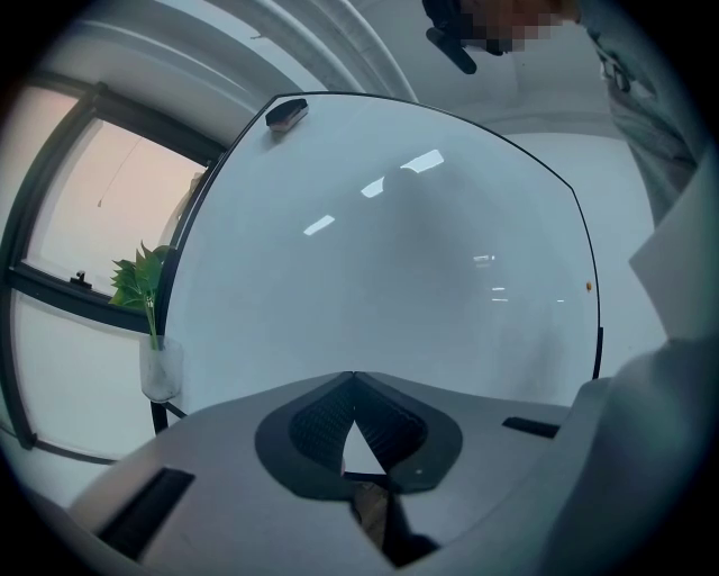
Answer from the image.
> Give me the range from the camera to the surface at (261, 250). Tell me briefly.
Roughly 24.0 cm.
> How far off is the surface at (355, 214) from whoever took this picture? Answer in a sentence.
The camera is 25.5 cm from the surface at (355, 214).
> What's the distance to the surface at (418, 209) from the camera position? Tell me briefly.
Somewhere near 25.9 cm.
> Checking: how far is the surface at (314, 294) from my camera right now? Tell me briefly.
23.1 cm or so.
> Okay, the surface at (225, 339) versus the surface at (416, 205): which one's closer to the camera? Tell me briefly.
Should be the surface at (225, 339).
